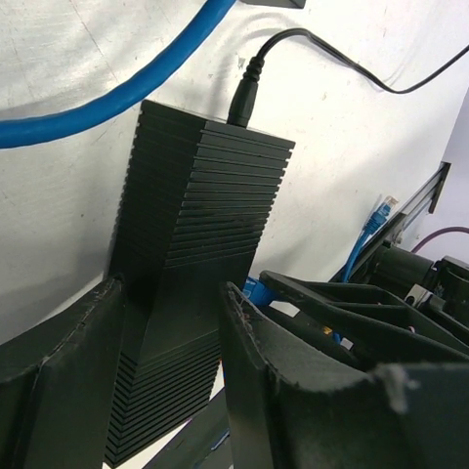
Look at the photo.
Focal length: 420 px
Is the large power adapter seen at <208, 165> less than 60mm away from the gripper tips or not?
yes
